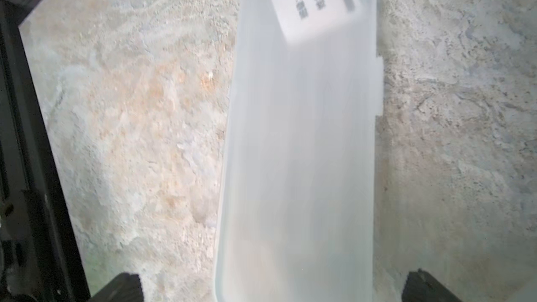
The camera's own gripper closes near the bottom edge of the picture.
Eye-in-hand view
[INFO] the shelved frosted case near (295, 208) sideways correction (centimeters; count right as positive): 1.4
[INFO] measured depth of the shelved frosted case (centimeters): 14.1
